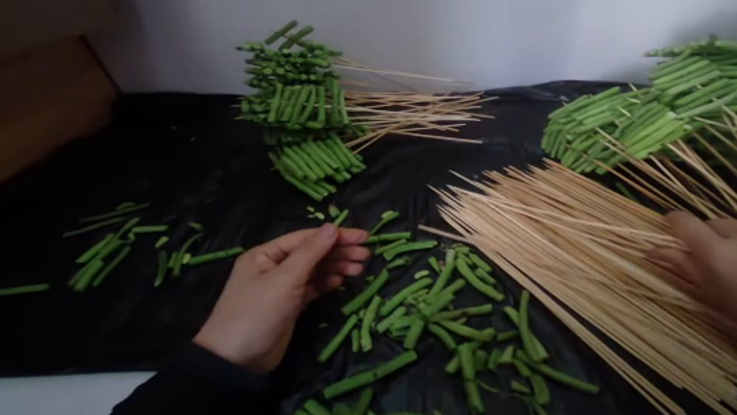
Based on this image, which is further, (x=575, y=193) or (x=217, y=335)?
(x=575, y=193)

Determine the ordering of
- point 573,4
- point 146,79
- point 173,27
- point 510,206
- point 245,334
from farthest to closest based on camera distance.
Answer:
point 146,79 > point 173,27 > point 573,4 > point 510,206 > point 245,334

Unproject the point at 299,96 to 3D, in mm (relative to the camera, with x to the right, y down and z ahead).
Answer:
(-71, -150, 428)

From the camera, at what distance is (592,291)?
13.26 inches

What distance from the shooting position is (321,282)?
0.350 m

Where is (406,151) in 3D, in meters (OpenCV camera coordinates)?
(0.046, -0.089, 0.510)

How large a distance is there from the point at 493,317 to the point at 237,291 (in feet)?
0.595

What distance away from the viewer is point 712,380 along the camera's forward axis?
0.282 meters

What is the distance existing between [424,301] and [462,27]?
0.446 metres

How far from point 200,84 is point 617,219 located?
58.1 centimetres

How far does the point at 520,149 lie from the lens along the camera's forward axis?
0.484 m

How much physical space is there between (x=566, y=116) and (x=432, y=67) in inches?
9.28

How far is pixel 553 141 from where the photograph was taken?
452mm

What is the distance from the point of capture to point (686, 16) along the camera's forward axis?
454 mm

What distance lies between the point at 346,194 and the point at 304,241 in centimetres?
15.4

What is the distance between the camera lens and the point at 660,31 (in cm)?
47.7

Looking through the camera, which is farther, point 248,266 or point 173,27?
point 173,27

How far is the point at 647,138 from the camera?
35.5 centimetres

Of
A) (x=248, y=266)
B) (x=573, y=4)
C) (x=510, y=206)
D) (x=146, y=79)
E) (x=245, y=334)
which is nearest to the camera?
(x=245, y=334)

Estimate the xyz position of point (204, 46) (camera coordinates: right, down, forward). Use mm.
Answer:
(-220, -282, 551)

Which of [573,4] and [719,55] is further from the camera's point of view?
[573,4]

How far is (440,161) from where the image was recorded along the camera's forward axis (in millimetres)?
488

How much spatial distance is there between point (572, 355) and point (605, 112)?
0.933 feet
